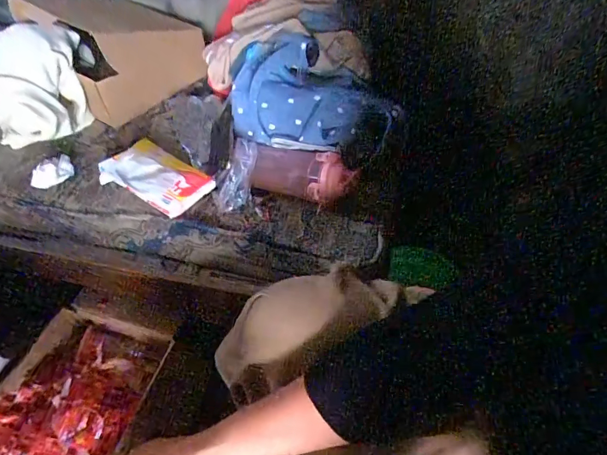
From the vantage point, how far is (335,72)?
2.338 ft

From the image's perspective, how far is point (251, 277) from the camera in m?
0.62

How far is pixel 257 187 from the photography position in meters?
0.65

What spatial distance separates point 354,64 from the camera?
70.2 cm

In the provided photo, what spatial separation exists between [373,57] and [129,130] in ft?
1.49

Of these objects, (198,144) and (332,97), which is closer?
(332,97)

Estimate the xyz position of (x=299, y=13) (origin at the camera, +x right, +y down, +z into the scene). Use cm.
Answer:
(-0.7, -37.5, 70.3)

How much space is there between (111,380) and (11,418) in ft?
0.52

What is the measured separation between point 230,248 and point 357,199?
0.21 m

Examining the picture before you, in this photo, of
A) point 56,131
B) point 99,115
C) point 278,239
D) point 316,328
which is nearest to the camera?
point 316,328

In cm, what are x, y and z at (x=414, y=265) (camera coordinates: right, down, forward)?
(16.2, 5.5, 58.5)

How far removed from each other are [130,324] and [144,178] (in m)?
0.30

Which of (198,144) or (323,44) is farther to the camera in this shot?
(198,144)

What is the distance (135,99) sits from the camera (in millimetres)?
897

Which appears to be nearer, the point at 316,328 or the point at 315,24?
the point at 316,328

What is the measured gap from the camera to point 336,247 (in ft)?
1.99

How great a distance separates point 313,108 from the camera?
0.66m

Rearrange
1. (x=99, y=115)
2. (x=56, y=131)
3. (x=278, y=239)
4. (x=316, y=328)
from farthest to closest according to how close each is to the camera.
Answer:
1. (x=99, y=115)
2. (x=56, y=131)
3. (x=278, y=239)
4. (x=316, y=328)

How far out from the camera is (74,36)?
0.71 meters

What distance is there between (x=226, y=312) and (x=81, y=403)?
0.28m

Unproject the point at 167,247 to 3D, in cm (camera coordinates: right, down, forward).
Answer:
(-21.4, 3.2, 63.5)

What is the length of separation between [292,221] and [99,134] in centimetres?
41.9

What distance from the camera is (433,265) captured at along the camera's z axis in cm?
57.3
